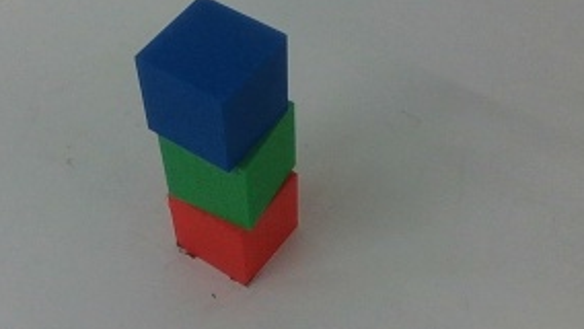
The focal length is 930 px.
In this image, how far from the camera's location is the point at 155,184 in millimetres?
555

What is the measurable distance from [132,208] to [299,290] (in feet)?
0.366

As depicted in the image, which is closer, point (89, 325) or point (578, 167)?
point (89, 325)

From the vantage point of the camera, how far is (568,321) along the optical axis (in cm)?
50.3

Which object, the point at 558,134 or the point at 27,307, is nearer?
the point at 27,307

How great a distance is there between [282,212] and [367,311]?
2.74 inches

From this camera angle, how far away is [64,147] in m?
0.572

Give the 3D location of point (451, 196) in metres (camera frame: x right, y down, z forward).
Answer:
(0.093, 0.019, 0.551)

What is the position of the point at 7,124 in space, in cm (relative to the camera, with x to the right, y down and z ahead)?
(-18.1, -2.5, 58.2)

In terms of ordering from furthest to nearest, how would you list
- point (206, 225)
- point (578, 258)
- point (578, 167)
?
1. point (578, 167)
2. point (578, 258)
3. point (206, 225)

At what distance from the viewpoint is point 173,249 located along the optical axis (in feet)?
1.732

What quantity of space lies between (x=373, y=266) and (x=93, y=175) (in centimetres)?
17.7

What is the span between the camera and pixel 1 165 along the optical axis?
564 millimetres

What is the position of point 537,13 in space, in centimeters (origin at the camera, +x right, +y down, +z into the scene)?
(16.5, -10.2, 63.7)

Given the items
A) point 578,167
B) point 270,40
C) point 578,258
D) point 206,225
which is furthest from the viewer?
point 578,167

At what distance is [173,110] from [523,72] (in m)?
0.273

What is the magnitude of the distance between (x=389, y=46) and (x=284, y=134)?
0.594 feet

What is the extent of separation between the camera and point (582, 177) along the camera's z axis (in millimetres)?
561

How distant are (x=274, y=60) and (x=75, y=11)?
0.267m

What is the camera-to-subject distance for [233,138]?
1.398 ft

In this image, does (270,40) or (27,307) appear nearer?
(270,40)

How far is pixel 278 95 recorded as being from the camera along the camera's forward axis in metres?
0.440

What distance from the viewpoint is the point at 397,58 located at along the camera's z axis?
61.4cm
